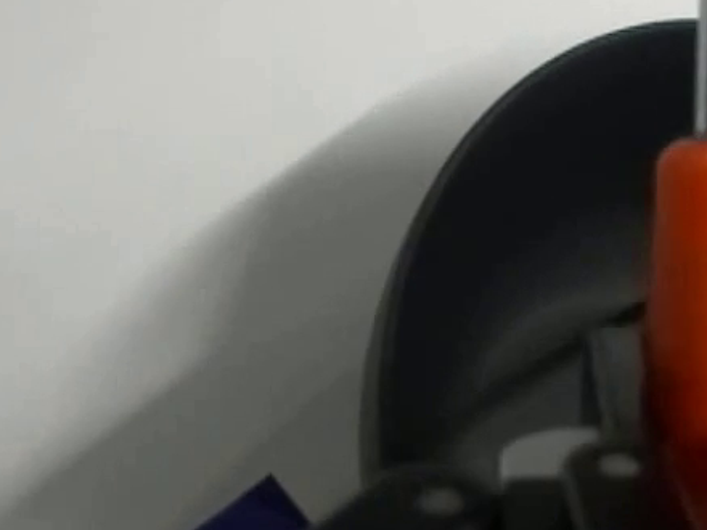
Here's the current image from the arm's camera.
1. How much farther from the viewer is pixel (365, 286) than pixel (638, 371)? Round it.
roughly 12 cm
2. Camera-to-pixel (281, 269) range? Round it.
roughly 26 cm
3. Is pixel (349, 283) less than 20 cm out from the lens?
no
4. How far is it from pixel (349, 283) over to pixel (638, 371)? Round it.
roughly 12 cm
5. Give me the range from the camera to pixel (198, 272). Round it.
roughly 26 cm
